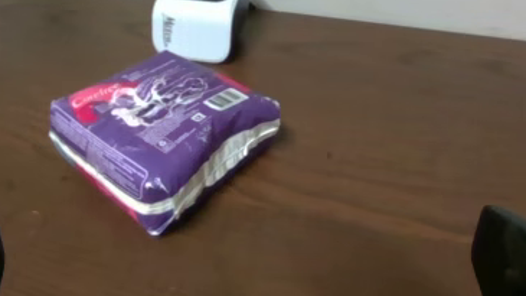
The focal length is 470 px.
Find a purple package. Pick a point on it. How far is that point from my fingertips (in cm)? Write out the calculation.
Where the fingertips would meet: pixel (229, 255), depth ≈ 9.5 cm
Purple package: pixel (156, 130), depth ≈ 30.6 cm
Ahead = object depth - fingertip depth = 30.6 - 9.5 = 21.1 cm
Right of the fingertips ≈ -4.8 cm
Down from the fingertips ≈ -0.4 cm
Straight-line distance = √(ahead² + right² + down²) = √(21.1² + (-4.8)² + (-0.4)²) = 21.6 cm
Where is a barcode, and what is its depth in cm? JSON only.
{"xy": [229, 97], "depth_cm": 33.9}
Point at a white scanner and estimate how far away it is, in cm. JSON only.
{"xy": [201, 5], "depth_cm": 47.8}
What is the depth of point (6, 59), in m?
0.51
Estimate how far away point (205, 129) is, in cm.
31.0
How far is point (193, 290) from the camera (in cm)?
26.9
